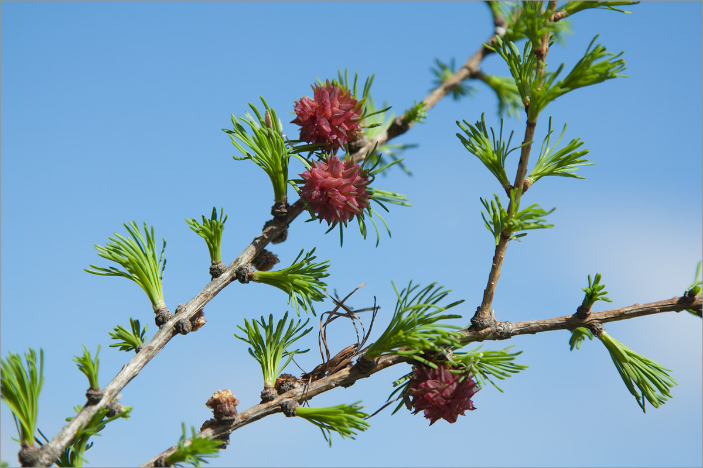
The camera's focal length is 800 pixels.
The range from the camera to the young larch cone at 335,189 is 0.131 m.
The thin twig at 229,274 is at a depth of 0.138 m.
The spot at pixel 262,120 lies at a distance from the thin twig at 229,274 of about 0.027 m.
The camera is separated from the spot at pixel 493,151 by 0.131 m.
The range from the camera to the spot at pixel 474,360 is 0.127 m.
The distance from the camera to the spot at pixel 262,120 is 0.140 m.
